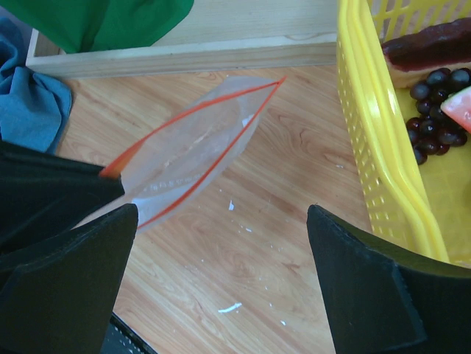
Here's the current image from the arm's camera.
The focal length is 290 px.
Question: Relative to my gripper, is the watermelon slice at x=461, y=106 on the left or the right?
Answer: The watermelon slice at x=461, y=106? right.

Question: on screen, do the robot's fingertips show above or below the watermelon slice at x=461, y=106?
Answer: In the frame, the robot's fingertips are below the watermelon slice at x=461, y=106.

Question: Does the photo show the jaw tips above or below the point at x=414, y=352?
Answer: In the photo, the jaw tips are above the point at x=414, y=352.

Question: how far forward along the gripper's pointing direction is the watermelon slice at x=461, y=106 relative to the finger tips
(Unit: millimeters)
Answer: 161 mm along the approach axis.

